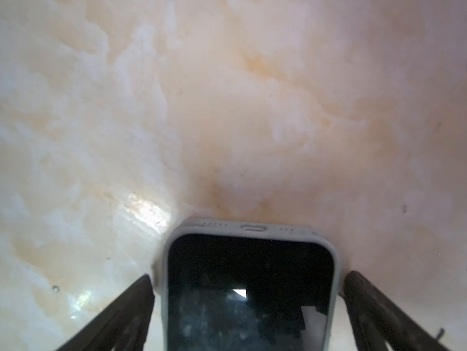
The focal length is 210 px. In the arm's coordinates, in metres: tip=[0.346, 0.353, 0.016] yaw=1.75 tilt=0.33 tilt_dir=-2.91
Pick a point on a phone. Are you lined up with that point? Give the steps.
Phone: pixel (250, 297)
Spot straight below the gripper: (251, 286)
Gap right in the picture ≈ 0.000 m
Gap up in the picture ≈ -0.001 m
Picture right, in the arm's axes = (cos(yaw), sin(yaw)) = (cos(1.75), sin(1.75)) = (-0.178, 0.984)
Picture up, in the arm's axes = (-sin(yaw), cos(yaw)) = (-0.984, -0.178)
Move = gap right × picture right + gap up × picture up = 0.000 × (-0.178, 0.984) + (-0.001) × (-0.984, -0.178) = (0.001, 0.000) m
Target = tip + move = (0.346, 0.353) + (0.001, 0.000) = (0.347, 0.353) m
Length of the move = √(0.001² + 0.000²) = 0.001 m
Lined up (within 0.02 m)? 0.001 < 0.02, so yes
